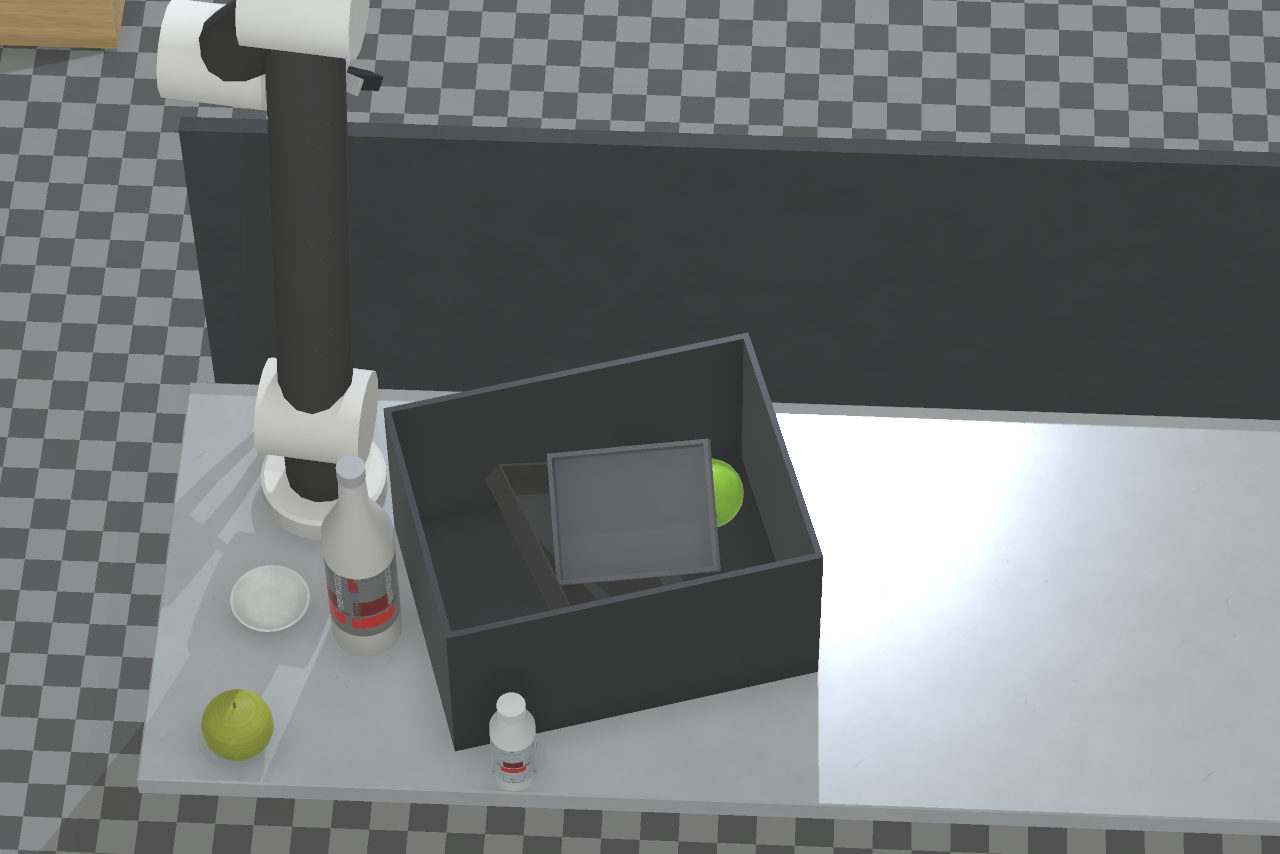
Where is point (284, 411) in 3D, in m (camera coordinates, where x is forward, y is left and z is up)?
(4.686, 0.380, 0.017)

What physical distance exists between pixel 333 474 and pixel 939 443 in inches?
26.69

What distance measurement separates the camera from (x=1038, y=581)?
4778 mm

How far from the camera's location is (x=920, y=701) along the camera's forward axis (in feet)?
15.386

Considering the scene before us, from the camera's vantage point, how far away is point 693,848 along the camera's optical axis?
213.34 inches

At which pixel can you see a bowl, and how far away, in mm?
(270, 598), 4768 mm

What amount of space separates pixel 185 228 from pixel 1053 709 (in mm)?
1781

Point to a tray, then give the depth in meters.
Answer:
(633, 512), 4.593 meters

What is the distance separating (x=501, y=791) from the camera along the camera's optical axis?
4.628 meters

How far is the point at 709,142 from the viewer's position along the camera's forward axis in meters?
4.841

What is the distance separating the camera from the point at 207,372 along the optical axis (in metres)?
5.850

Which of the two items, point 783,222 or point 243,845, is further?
point 243,845

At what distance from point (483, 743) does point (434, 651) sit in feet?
0.365

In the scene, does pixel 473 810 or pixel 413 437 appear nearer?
pixel 413 437

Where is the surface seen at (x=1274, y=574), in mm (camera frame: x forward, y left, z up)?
(4782, -691, -161)

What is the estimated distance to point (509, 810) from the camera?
5.452 m

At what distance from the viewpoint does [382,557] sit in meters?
4.593

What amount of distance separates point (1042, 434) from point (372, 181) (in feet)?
2.625

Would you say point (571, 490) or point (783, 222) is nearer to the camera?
point (571, 490)
